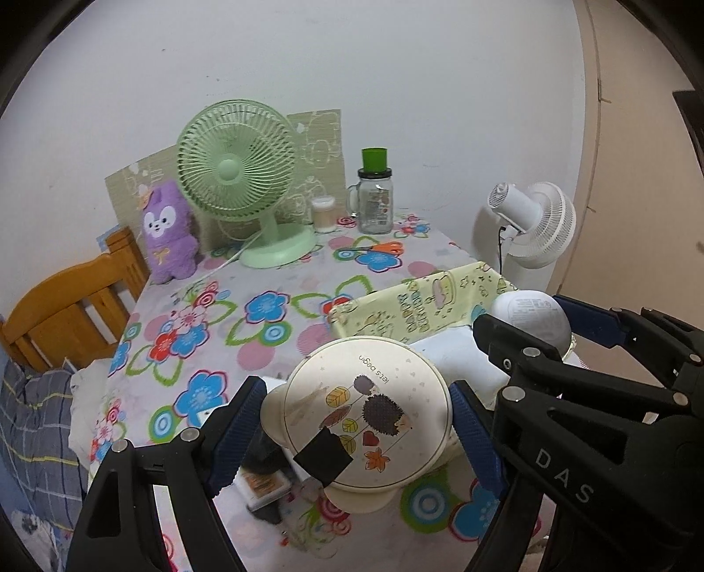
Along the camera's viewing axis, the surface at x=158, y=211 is 44.3 cm out.
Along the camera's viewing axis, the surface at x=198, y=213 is 53.9 cm out.
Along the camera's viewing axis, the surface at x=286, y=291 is 44.3 cm out.
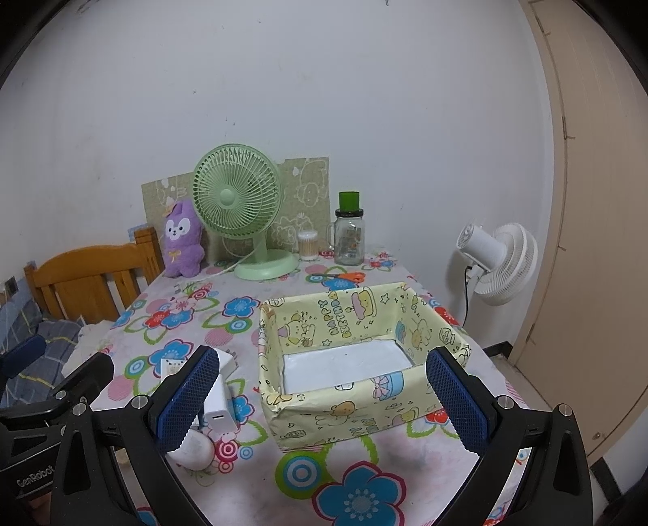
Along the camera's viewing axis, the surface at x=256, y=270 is 60.5 cm out.
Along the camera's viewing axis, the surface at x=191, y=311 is 46.9 cm out.
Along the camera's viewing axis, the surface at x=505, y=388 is 24.5 cm out.
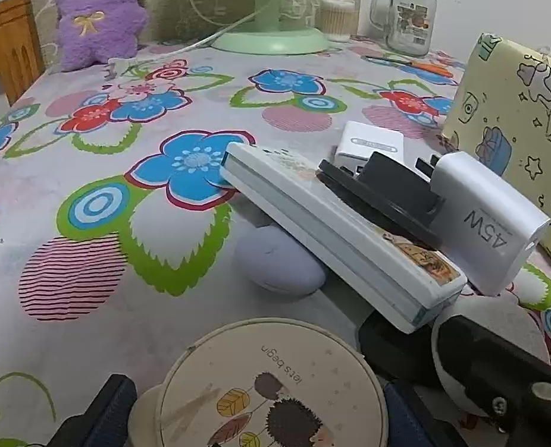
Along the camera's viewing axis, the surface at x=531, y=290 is 15.6 cm out.
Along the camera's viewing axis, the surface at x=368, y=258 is 12.7 cm out.
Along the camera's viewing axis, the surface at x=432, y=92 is 37.9 cm out.
